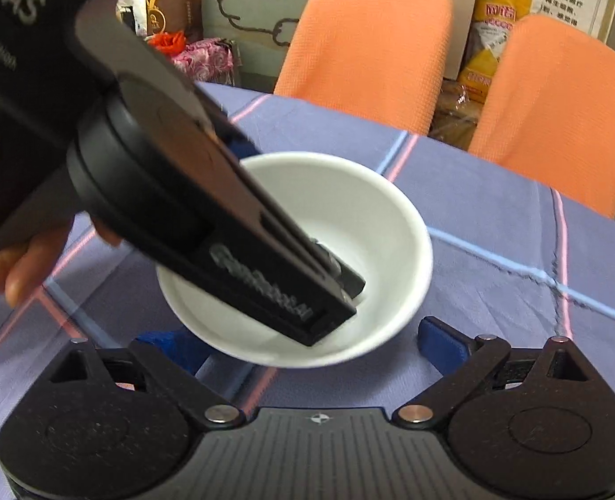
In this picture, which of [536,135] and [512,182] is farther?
[536,135]

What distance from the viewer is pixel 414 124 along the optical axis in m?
0.611

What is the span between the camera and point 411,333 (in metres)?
0.163

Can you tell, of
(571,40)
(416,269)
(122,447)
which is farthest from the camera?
(571,40)

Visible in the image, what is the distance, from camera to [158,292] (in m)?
0.174

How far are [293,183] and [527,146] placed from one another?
0.624m

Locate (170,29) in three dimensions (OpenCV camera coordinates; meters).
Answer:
(-0.638, -0.994, 1.166)

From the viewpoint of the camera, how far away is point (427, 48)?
533mm

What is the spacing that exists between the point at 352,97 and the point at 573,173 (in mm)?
527

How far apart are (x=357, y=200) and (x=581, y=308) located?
0.173 meters

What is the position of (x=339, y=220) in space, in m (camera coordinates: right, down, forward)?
(0.018, -0.017, 0.186)

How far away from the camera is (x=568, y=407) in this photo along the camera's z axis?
4.7cm

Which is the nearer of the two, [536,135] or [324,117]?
[324,117]

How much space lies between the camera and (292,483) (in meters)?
0.041

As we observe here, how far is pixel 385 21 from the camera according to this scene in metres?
0.554

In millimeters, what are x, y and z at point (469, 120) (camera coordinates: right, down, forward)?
(443, -352, 780)

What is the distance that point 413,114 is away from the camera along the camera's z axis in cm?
60.5

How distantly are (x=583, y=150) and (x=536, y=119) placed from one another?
130mm

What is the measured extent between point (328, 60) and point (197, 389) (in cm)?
75.4

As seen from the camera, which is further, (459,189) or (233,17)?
(233,17)

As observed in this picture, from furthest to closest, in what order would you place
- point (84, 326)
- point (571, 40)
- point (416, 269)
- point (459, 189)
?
1. point (571, 40)
2. point (459, 189)
3. point (84, 326)
4. point (416, 269)

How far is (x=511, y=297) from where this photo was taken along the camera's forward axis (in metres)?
0.174

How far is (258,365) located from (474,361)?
106mm
